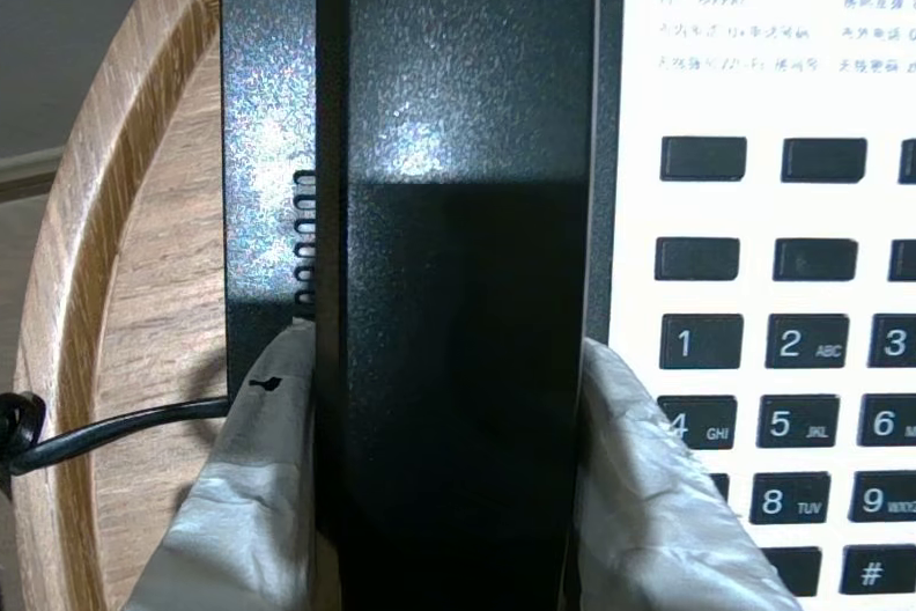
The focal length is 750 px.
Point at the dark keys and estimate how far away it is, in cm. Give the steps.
Pixel: (795, 425)
Opposite edges: (760, 421), (836, 421)
Size in pixels = 836 - 760 = 76 px
True size ≈ 1.5 cm
Depth = focal length × true size / size in pixels = 750 × 1.5 / 76 = 14.8 cm
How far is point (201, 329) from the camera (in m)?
0.172
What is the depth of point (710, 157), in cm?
12.9
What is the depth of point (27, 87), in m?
0.564
